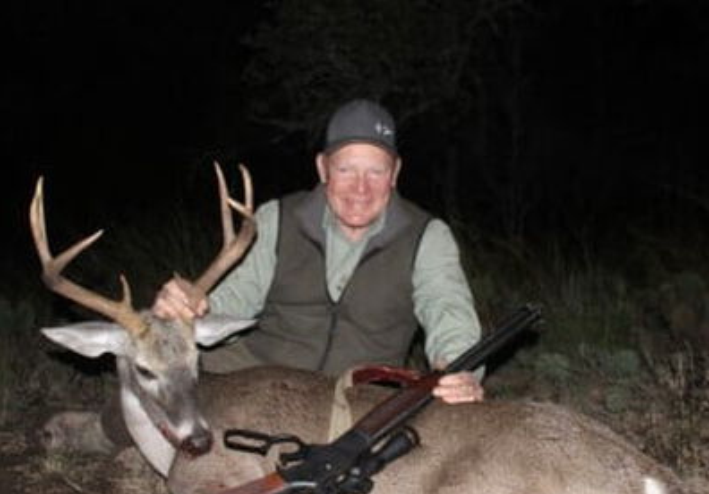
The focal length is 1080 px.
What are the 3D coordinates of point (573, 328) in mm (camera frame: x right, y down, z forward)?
(1222, 454, 6023)

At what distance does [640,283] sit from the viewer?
7453 mm

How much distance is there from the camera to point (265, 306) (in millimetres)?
4476

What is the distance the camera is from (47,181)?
13.5 meters

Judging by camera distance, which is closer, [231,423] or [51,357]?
[231,423]

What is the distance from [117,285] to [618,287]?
3.48 meters

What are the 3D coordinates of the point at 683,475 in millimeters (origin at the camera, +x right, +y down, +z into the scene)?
(1240, 861, 4088)

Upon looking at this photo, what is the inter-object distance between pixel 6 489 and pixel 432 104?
5580mm

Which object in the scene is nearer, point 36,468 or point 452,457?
point 452,457

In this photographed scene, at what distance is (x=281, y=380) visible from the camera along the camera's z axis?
12.6ft

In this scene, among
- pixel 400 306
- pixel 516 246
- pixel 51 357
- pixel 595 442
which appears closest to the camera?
pixel 595 442

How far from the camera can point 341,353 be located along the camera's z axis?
4.41m

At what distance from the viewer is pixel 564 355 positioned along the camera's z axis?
226 inches

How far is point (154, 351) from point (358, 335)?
912mm

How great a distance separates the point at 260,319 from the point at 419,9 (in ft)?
15.0

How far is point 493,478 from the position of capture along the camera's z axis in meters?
3.29

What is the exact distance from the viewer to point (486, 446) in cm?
337

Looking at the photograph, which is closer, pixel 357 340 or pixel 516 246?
pixel 357 340

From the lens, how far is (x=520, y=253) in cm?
736

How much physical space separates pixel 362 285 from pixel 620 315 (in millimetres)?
2505

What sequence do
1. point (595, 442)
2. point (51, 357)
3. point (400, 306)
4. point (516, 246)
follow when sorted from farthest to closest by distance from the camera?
point (516, 246) > point (51, 357) > point (400, 306) > point (595, 442)

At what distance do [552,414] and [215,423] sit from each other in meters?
1.14

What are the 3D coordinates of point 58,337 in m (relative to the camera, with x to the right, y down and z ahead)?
(-1.06, 0.32, 3.88)
